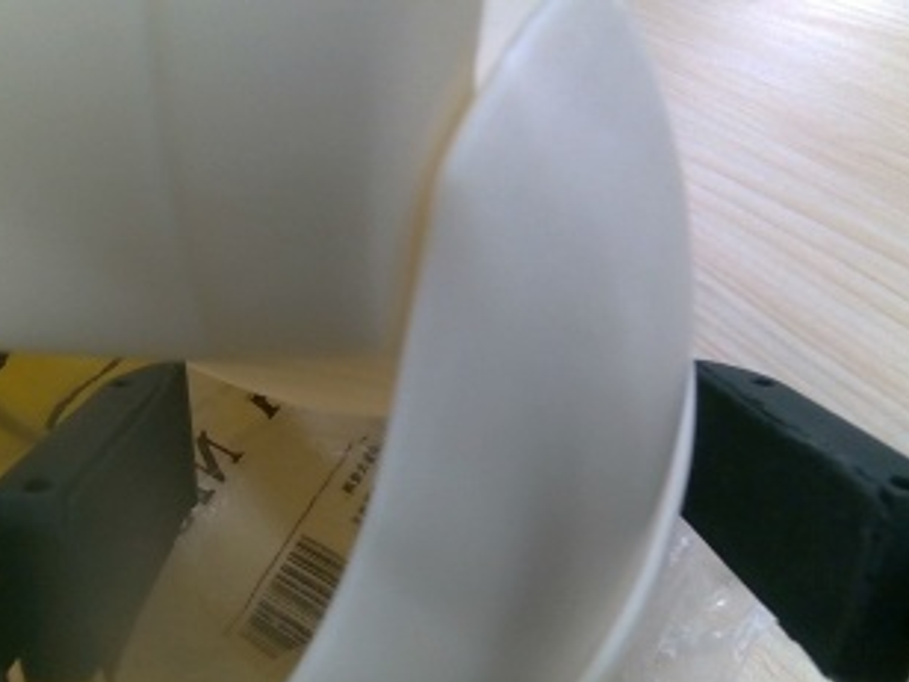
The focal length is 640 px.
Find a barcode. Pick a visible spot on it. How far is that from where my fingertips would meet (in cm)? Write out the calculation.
Where the fingertips would meet: pixel (424, 391), depth ≈ 11.2 cm
Barcode: pixel (290, 609), depth ≈ 19.2 cm
Ahead = object depth - fingertip depth = 19.2 - 11.2 = 8.0 cm
Right of the fingertips ≈ -3.4 cm
Down from the fingertips ≈ 7.0 cm
Distance = √(ahead² + right² + down²) = √(8.0² + (-3.4)² + 7.0²) = 11.2 cm
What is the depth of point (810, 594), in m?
0.074
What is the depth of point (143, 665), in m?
0.189
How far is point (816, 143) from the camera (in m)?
0.281
